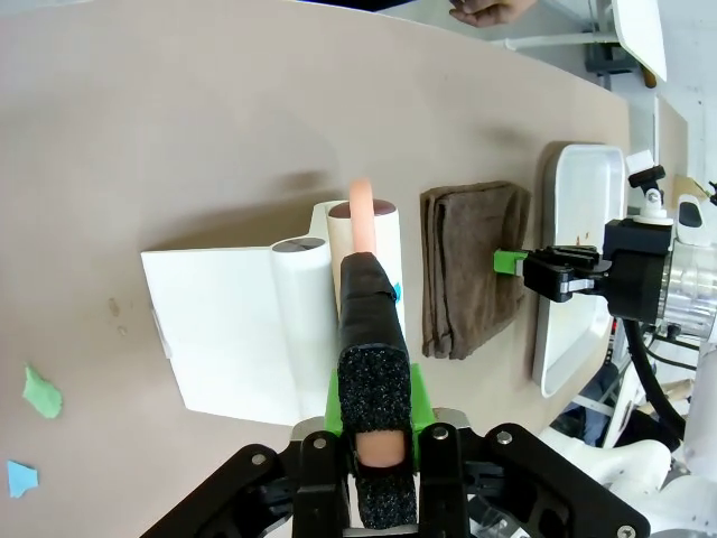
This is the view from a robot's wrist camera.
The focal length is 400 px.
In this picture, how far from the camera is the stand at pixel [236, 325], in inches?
7.8 inches or so.

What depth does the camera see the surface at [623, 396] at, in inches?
74.9 inches.

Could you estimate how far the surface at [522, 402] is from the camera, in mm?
574 millimetres.

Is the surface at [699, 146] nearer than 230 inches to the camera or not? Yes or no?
Yes

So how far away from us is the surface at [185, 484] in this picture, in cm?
24.5 centimetres from the camera.

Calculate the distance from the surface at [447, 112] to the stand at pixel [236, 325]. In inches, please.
My estimate is 10.0 inches.

